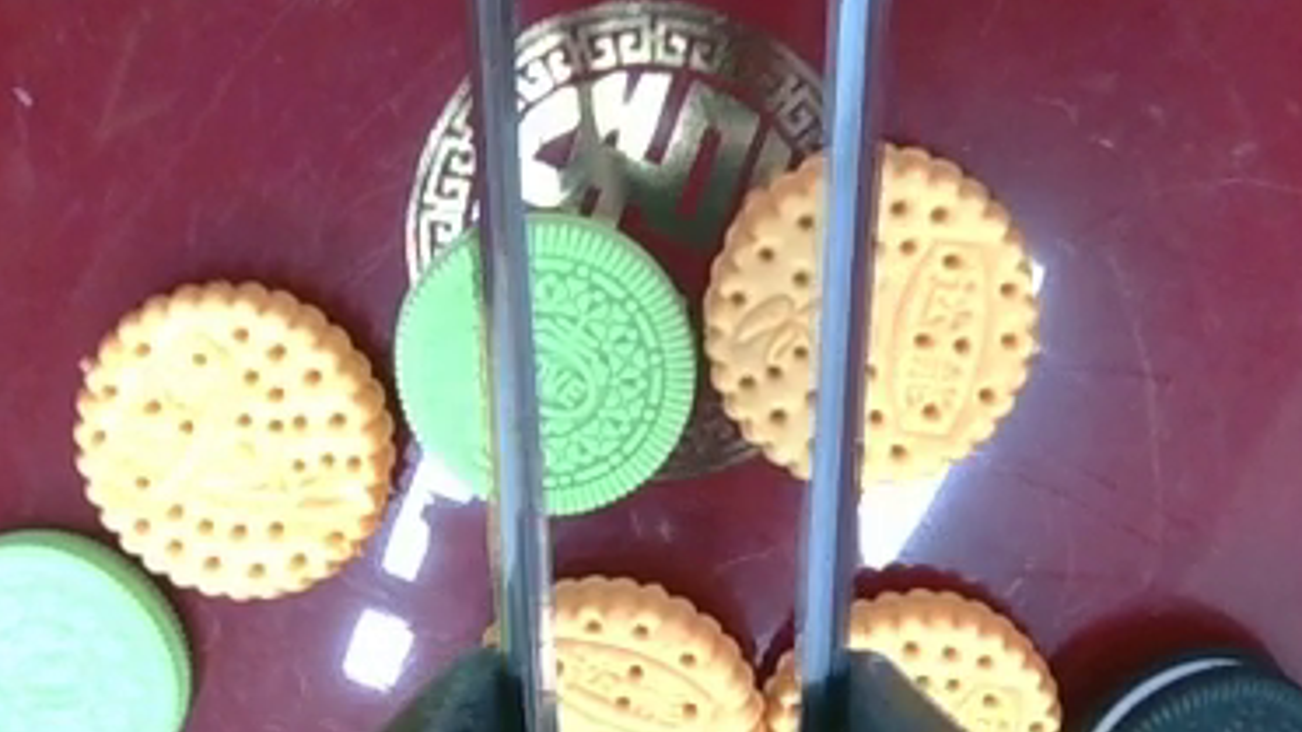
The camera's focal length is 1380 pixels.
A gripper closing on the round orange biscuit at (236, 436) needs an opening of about 4.7 cm.
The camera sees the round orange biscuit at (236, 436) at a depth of 20.2 cm.
